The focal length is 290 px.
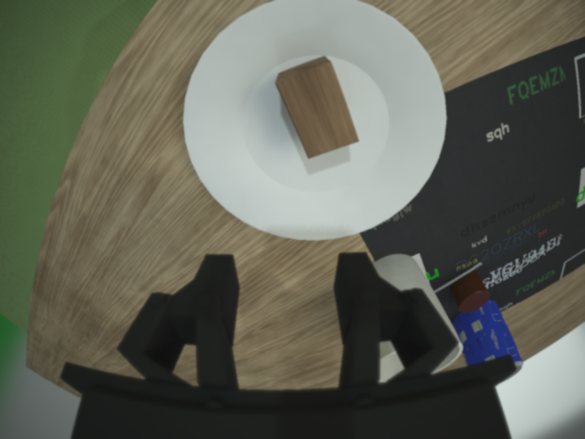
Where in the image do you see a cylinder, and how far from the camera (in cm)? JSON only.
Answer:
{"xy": [470, 293], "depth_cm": 28.0}

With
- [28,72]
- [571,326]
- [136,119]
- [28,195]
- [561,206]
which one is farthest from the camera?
[28,195]

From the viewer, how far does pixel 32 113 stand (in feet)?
3.311

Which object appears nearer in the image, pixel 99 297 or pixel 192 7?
pixel 192 7

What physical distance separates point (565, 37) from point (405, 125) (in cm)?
18.6

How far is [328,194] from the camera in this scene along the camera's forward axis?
9.23 inches

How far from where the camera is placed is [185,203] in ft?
0.812

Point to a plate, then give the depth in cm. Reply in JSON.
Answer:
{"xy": [264, 139], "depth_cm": 20.7}

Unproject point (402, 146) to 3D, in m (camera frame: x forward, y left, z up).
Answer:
(0.203, -0.082, 0.054)

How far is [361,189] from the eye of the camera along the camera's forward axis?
0.228m

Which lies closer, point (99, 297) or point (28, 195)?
point (99, 297)

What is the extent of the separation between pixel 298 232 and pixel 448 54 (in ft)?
0.607

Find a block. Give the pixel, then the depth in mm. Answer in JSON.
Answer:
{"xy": [317, 106], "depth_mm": 152}

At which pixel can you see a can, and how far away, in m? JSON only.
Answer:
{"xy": [486, 336], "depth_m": 0.294}

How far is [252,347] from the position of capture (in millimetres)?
400

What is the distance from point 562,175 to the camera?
218 mm

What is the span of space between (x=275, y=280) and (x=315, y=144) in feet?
0.594

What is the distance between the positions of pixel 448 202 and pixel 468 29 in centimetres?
15.2

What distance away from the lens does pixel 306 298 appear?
32.5 cm

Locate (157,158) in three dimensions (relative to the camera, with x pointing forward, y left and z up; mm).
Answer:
(220, 112, 51)

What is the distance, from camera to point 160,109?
0.195 metres
